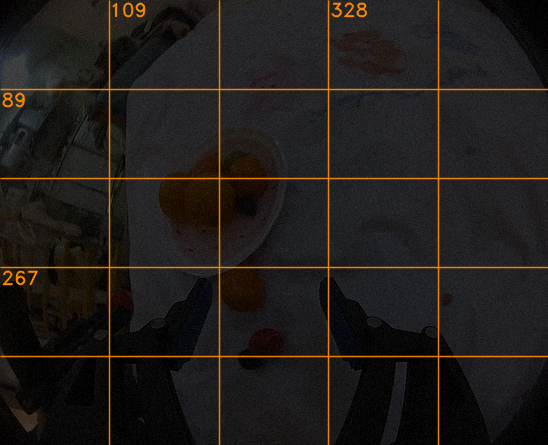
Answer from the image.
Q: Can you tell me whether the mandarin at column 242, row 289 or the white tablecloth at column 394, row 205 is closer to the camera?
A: The white tablecloth
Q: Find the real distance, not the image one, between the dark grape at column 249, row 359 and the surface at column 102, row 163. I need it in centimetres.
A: 282.0 cm
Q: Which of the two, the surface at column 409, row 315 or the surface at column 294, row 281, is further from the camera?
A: The surface at column 294, row 281
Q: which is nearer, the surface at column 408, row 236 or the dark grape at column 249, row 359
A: The surface at column 408, row 236
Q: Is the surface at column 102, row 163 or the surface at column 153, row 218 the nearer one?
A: The surface at column 153, row 218
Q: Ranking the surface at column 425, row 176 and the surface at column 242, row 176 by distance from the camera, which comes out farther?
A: The surface at column 242, row 176
